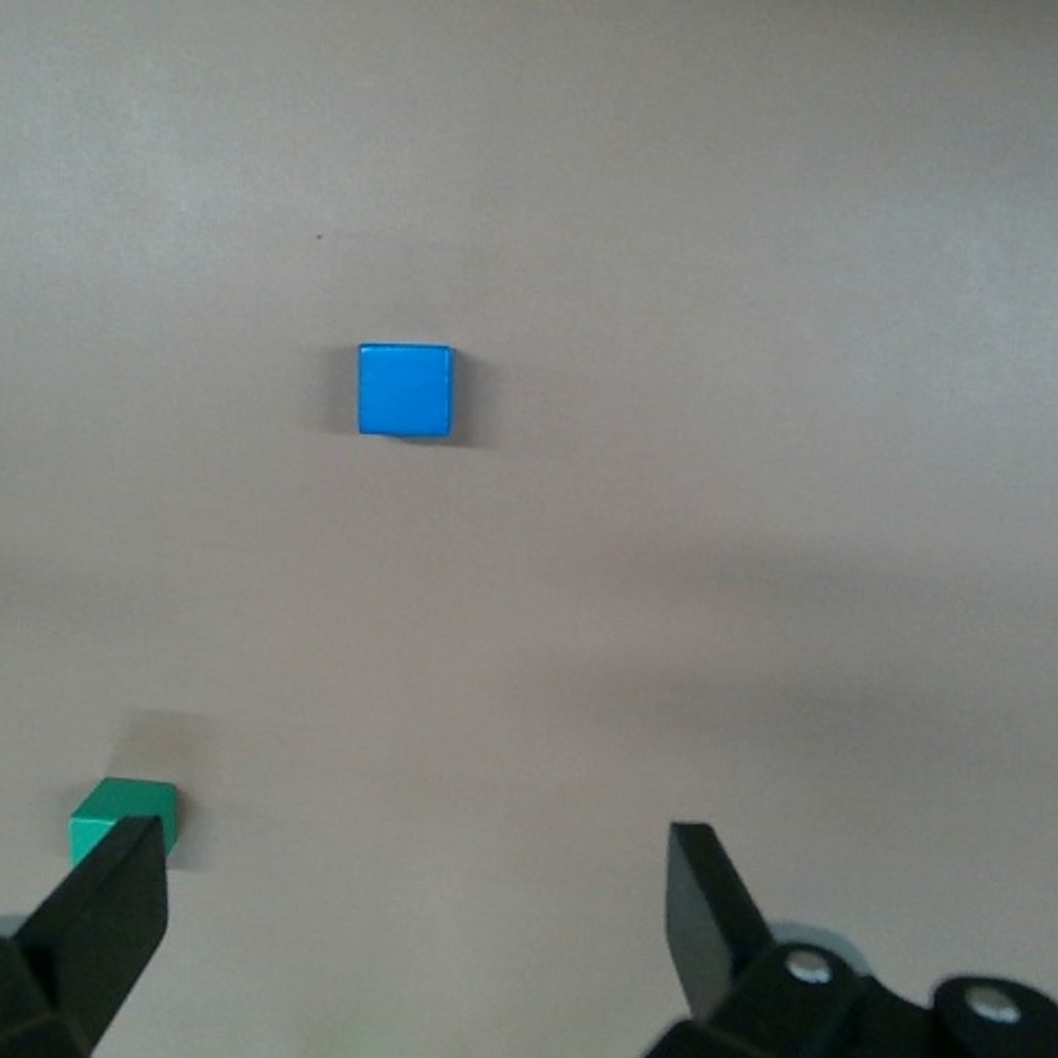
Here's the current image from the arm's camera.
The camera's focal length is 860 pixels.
farther of the blue block at x=404, y=380 and the green cube at x=115, y=799:
green cube
grip width for the blue block at x=404, y=380 (m):
0.05
